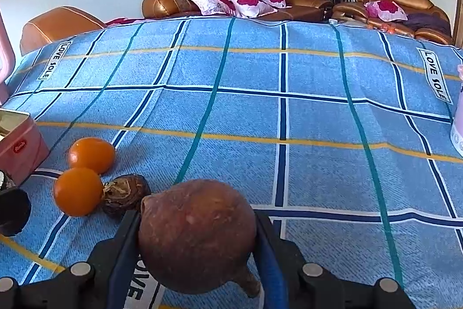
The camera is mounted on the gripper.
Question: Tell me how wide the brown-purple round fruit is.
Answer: Maybe 0.043 m.

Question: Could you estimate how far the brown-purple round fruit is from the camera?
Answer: 0.086 m or so.

